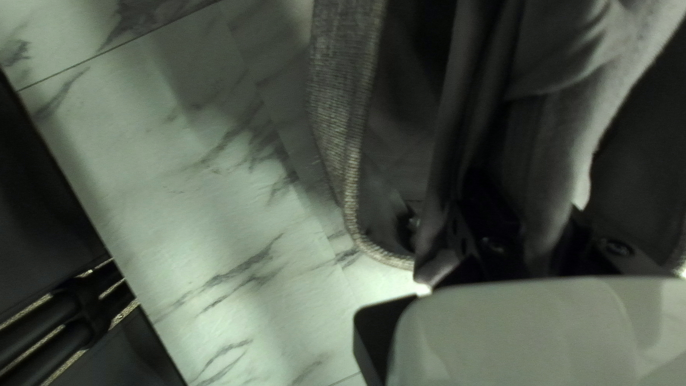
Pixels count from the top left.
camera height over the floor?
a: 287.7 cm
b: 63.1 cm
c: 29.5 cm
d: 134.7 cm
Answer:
c
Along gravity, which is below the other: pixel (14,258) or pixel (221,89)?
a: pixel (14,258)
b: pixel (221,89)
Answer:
b
